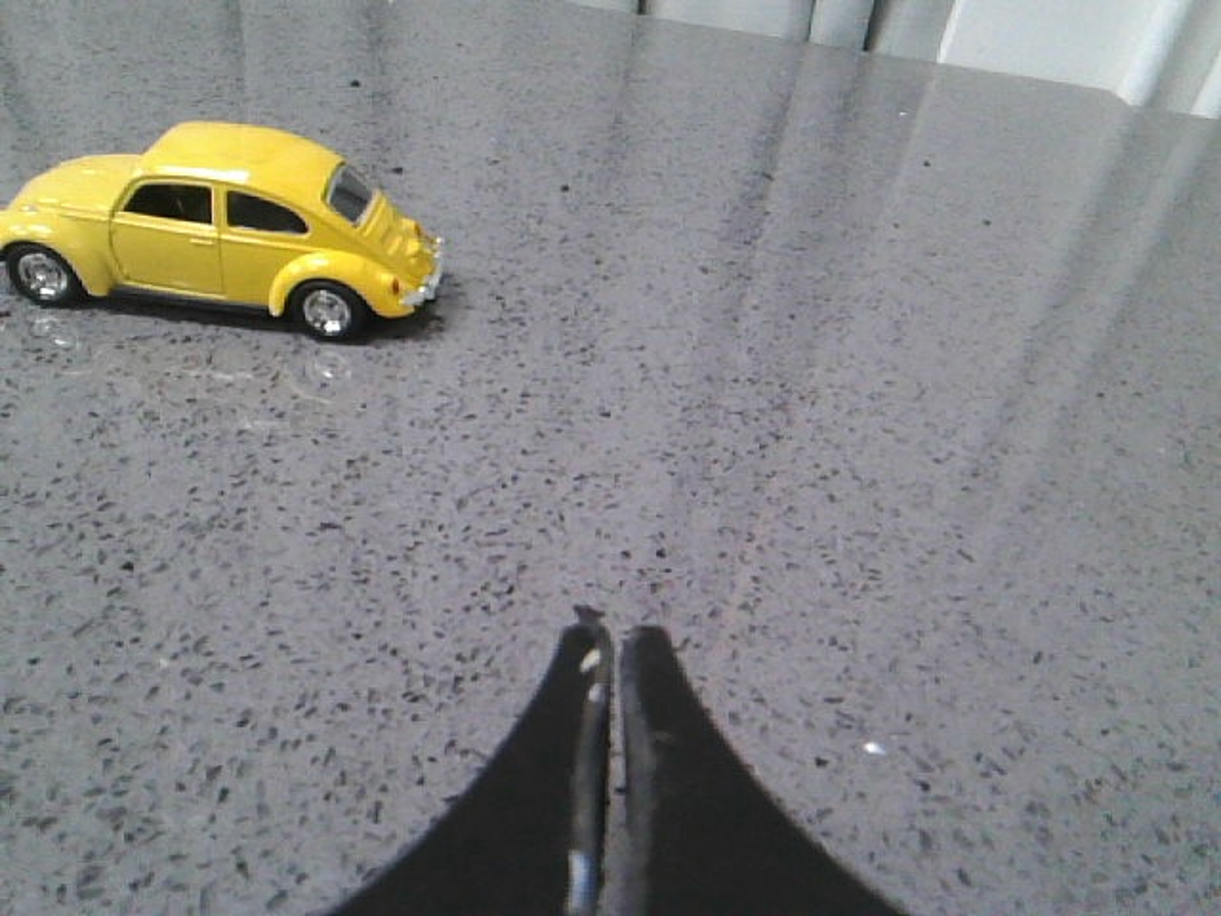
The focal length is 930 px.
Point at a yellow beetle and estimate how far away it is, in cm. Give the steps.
Location: (216, 224)
Edges: (214, 302), (236, 124)
Apparent span = sqrt((236 - 214)^2 + (302 - 124)^2) = 179 px
True span ≈ 4.6 cm
Depth = focal length * true span / apparent span = 930 * 4.6 / 179 = 23.9 cm
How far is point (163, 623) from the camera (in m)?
0.166
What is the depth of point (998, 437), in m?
0.252
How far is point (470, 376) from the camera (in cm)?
24.0
